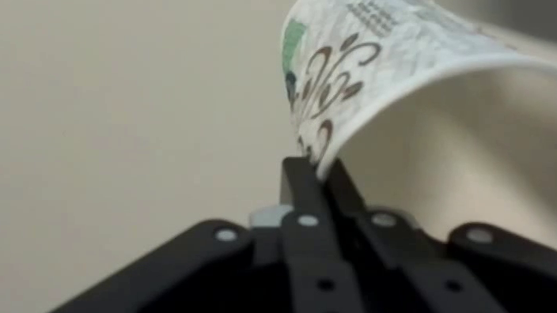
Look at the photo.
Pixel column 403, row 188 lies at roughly 22.0 centimeters from the camera.
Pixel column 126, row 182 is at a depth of 52.1 centimeters.
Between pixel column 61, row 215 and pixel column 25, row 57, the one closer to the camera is pixel column 25, row 57.
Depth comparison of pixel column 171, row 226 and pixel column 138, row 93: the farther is pixel column 171, row 226.
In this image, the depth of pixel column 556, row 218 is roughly 19.0 centimeters.
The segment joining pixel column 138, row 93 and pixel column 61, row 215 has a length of 17.0 centimeters.
